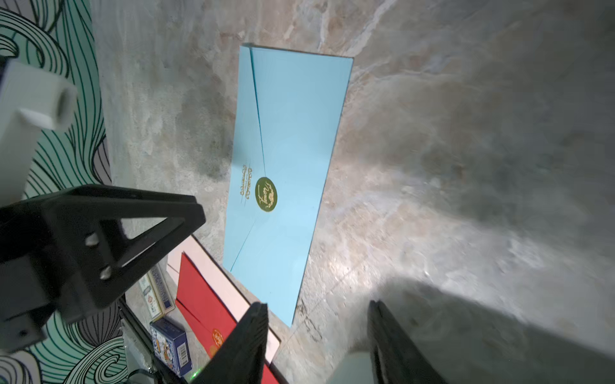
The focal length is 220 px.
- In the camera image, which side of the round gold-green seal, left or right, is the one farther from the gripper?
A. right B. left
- B
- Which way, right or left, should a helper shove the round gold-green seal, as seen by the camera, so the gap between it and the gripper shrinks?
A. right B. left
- A
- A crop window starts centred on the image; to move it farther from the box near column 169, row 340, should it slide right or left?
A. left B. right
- B
